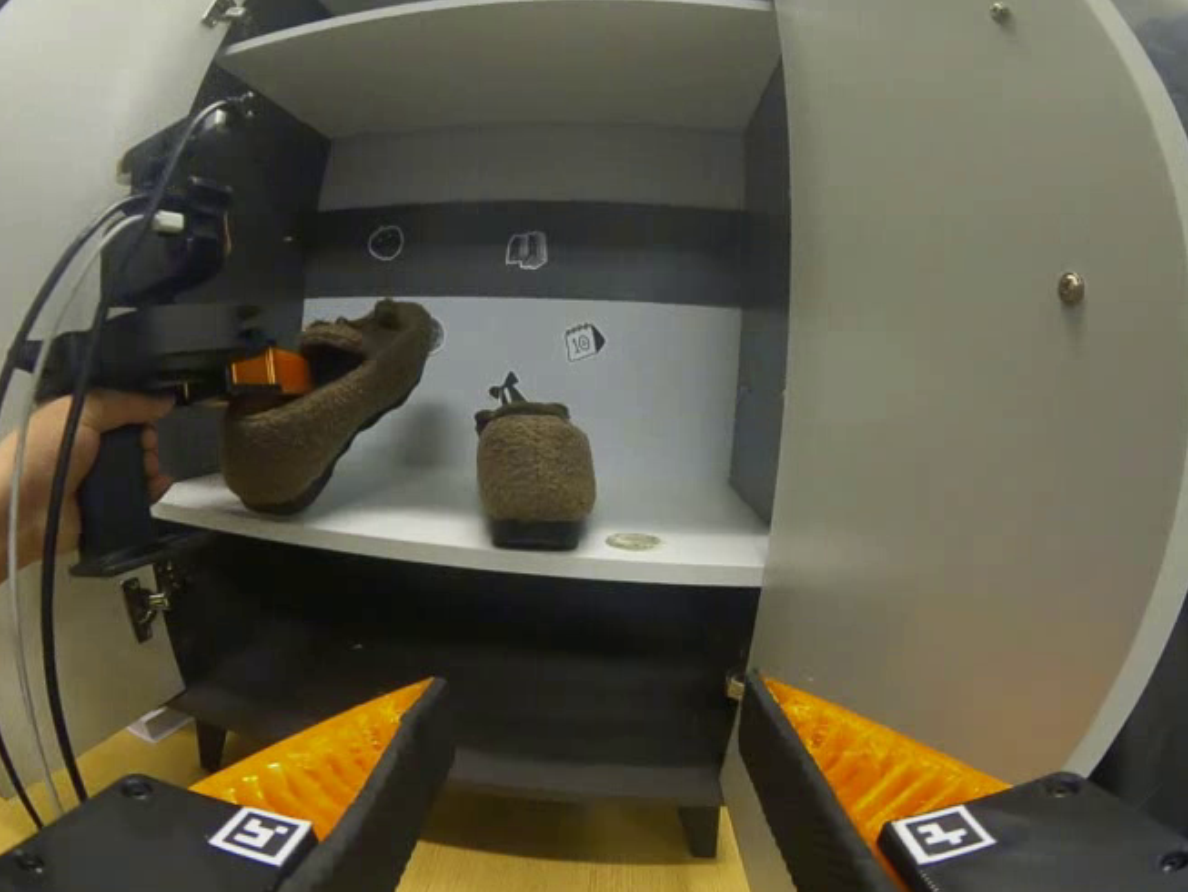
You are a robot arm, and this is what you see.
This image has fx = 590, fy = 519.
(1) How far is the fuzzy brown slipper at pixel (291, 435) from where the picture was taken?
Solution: 34.0 centimeters.
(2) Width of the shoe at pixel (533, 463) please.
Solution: 6.9 centimeters.
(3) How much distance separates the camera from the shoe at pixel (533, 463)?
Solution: 34.3 centimeters.
